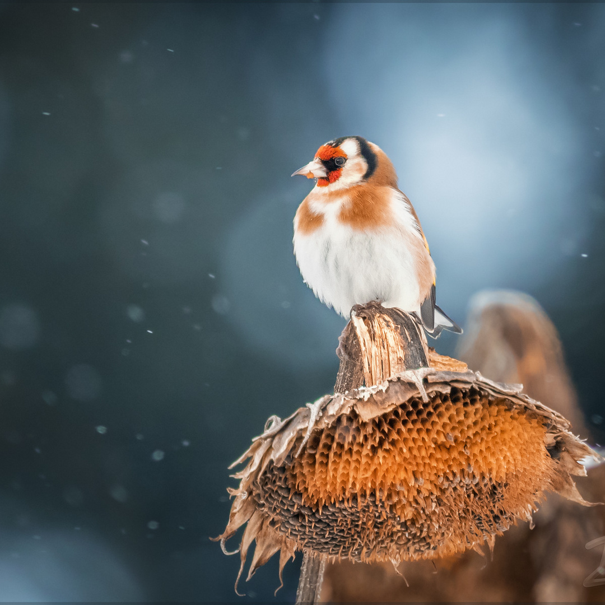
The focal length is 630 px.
Wider than 2.4 cm? I mean the european goldfinch. Return JSON.
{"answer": true}
The european goldfinch — depth? In cm, please. Return JSON.
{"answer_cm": 28}
